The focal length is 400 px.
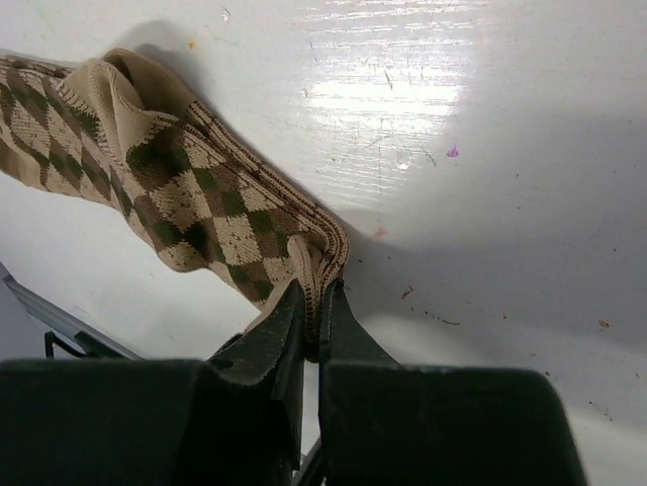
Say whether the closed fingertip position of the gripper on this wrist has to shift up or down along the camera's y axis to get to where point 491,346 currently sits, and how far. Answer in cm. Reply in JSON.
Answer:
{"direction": "down", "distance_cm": 2.0}

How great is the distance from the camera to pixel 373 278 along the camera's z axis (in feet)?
0.515

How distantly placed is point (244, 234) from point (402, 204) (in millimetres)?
73

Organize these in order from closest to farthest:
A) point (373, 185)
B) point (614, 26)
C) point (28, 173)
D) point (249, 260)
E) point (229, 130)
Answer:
point (614, 26) < point (373, 185) < point (229, 130) < point (249, 260) < point (28, 173)

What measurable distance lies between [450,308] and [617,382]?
5.5 cm

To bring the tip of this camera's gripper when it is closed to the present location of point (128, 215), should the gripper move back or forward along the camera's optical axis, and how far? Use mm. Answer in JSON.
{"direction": "forward", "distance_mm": 46}

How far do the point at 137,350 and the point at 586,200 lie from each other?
1.460ft

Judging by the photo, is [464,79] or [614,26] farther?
[464,79]

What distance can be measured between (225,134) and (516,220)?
106 mm

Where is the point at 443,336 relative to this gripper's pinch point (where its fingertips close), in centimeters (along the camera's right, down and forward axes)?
(4.9, 1.9, 0.5)

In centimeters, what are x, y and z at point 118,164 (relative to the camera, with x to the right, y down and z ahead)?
(-9.3, -3.3, 17.3)

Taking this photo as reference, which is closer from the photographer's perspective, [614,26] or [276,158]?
[614,26]

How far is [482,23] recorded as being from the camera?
8.8 centimetres

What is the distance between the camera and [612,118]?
0.086 metres

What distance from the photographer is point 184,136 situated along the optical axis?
0.499ft

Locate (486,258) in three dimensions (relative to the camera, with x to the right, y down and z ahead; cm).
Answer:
(4.8, 0.6, 12.3)

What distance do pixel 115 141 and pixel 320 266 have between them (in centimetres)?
10.2

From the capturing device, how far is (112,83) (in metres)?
0.143

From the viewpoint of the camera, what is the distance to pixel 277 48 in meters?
0.120

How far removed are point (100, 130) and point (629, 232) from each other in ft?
0.636

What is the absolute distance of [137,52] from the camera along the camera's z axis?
15.4 cm

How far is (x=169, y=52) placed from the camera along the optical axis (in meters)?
0.145

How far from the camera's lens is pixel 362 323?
178 millimetres

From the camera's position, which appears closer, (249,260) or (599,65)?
(599,65)

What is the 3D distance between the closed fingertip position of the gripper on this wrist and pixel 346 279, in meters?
0.020

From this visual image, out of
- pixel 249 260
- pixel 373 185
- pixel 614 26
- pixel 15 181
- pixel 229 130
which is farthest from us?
pixel 15 181

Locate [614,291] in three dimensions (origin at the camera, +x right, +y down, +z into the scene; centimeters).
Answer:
(7.7, 1.4, 10.7)
